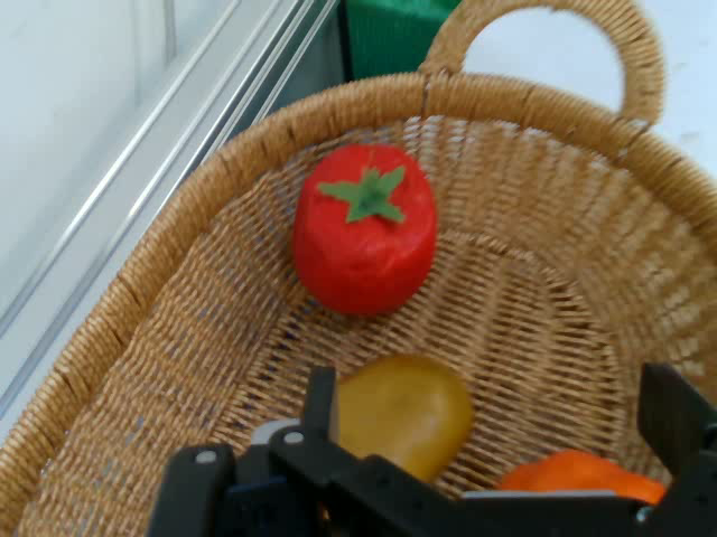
From this vantage point, how far off is the spot at (573, 478)?
about 23.0 centimetres
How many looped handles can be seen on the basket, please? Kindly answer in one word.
One
What's the 3D distance the spot at (573, 478) to the spot at (403, 412)?
about 6.2 centimetres
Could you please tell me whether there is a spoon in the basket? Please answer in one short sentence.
No, there is no spoon in the basket.
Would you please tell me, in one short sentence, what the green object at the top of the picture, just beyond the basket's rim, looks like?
It looks like part of a green box or block.
